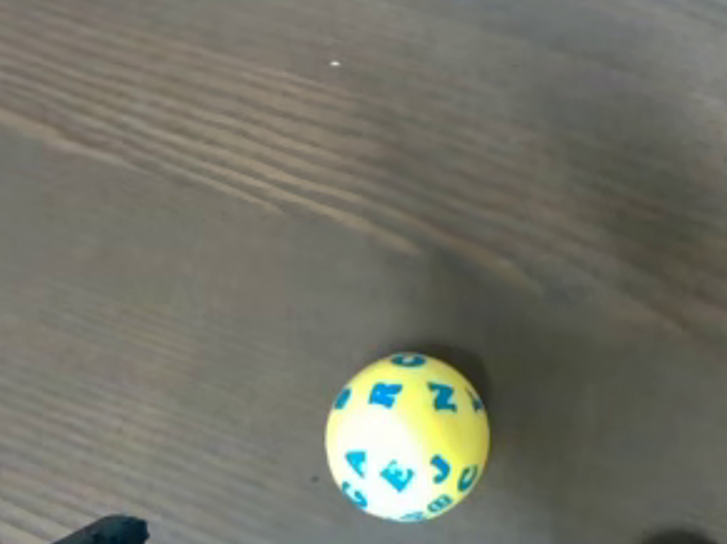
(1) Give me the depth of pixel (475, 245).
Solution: 0.402 m.
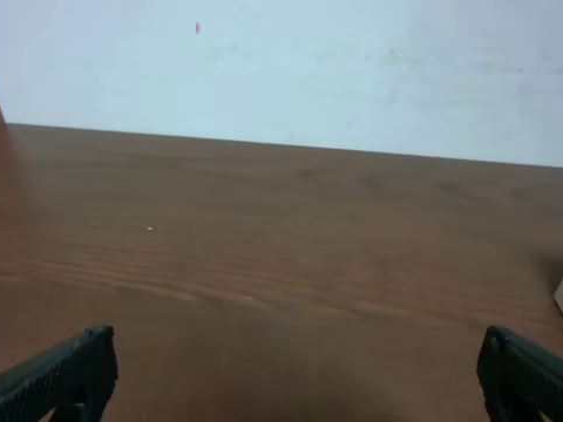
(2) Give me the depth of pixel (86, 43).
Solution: 0.570 m.
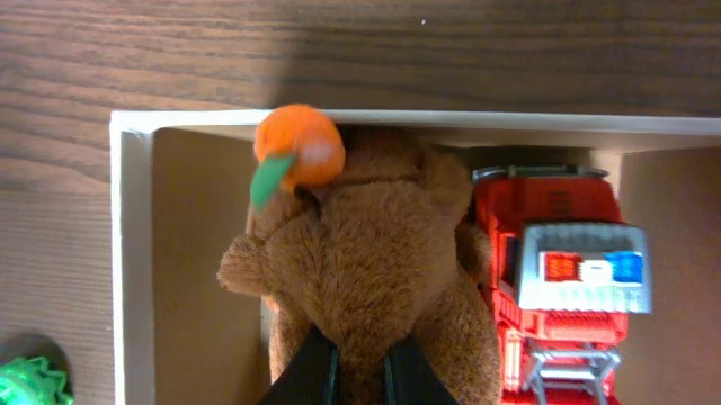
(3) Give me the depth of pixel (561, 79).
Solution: 0.175 m.
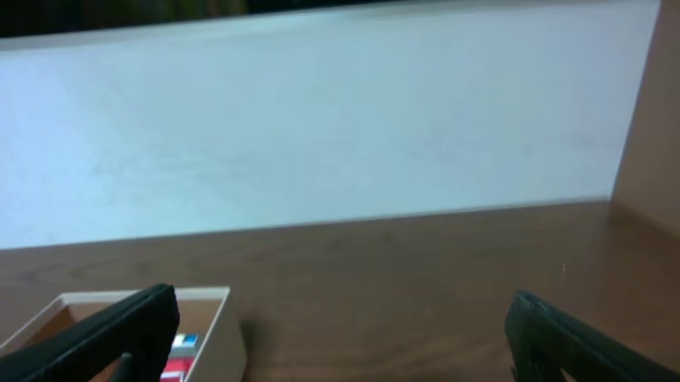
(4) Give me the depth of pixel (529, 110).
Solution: 0.608 m.
